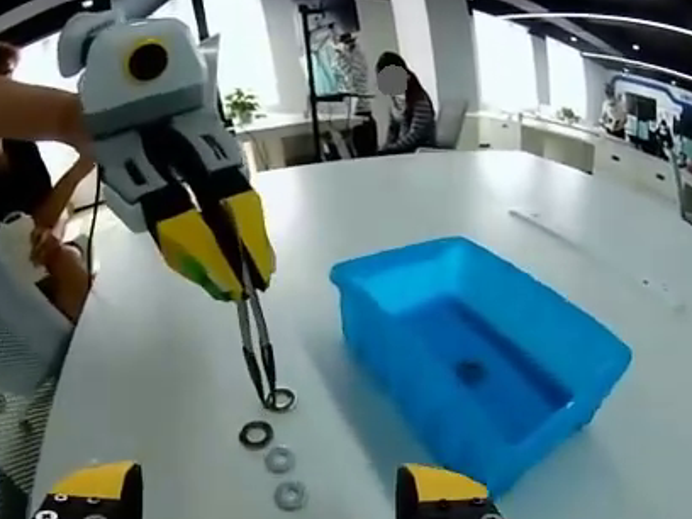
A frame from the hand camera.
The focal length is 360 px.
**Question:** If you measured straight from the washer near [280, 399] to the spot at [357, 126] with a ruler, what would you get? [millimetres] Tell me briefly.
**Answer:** Roughly 2458 mm in a straight line.

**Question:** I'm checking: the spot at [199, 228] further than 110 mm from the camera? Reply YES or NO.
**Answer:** YES.

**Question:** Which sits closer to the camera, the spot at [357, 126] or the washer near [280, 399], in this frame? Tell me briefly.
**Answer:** Pretty sure it's the washer near [280, 399].

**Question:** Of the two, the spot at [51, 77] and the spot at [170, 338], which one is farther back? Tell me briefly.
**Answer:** Probably the spot at [51, 77].

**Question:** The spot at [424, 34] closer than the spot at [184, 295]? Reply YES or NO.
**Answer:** NO.

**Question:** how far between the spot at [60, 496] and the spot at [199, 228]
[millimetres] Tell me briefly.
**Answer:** They're about 120 mm apart.

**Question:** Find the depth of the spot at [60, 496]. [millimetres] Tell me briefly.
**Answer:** 56 mm, roughly.

